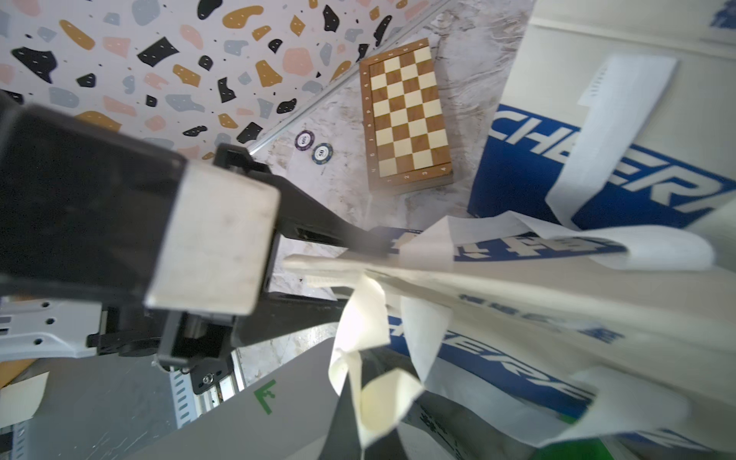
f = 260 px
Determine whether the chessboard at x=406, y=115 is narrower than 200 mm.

Yes.

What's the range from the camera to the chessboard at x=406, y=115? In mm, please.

394 mm.

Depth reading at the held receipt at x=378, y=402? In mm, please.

72 mm.

